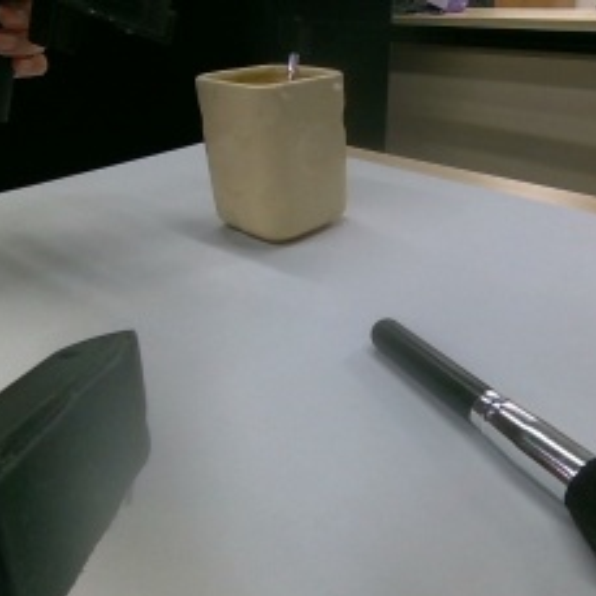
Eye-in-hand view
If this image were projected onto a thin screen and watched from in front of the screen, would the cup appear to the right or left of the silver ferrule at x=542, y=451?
left
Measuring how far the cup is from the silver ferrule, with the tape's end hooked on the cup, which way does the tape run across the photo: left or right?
right
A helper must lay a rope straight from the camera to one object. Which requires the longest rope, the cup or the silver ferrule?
the cup
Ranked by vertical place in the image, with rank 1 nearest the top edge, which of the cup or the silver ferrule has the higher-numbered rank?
the silver ferrule
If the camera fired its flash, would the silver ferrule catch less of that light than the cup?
no
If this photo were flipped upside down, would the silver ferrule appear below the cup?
no
